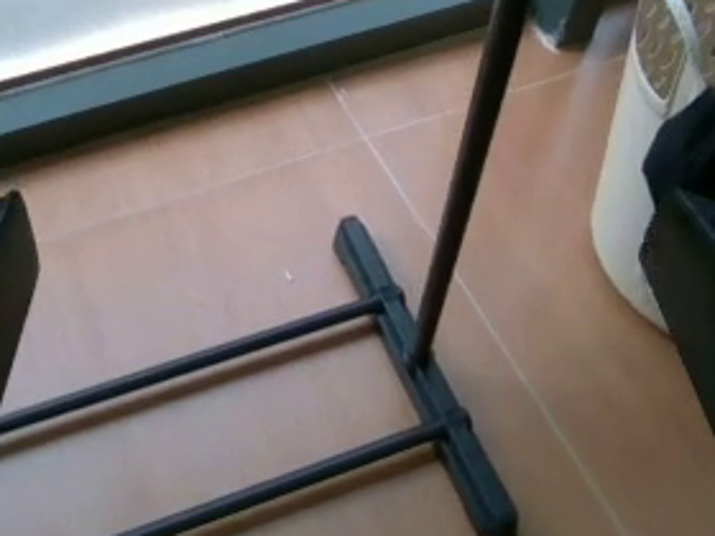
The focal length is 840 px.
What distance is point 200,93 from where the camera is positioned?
1099 mm

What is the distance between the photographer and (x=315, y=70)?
1.164 meters

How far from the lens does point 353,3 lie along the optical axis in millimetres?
1178

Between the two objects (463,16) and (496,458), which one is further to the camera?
(463,16)

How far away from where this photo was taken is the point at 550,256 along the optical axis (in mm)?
1041

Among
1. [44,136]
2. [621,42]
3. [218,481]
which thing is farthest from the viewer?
[621,42]

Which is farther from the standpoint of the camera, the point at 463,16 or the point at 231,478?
the point at 463,16

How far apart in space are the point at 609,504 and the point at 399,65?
662 mm

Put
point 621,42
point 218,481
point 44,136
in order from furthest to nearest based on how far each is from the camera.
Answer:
point 621,42, point 44,136, point 218,481

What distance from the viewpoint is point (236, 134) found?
3.642ft

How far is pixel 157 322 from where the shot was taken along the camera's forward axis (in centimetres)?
93.9

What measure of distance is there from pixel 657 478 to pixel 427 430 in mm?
244

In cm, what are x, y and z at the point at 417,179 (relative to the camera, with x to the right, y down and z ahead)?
(7.6, -11.6, 109.3)

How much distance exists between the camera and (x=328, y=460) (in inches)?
33.04

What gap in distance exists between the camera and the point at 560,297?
1.008 metres

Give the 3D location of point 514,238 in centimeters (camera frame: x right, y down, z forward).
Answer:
(19.2, -3.7, 105.2)

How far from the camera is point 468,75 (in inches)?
47.50

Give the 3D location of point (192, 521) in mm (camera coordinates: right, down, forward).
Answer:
(-159, 244, 792)

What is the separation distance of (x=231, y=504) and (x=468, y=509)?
0.768 ft

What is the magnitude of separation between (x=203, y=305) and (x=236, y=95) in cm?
33.2

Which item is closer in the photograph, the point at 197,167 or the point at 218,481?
the point at 218,481

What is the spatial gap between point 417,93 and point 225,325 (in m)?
0.457

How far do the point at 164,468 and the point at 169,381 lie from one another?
99 mm
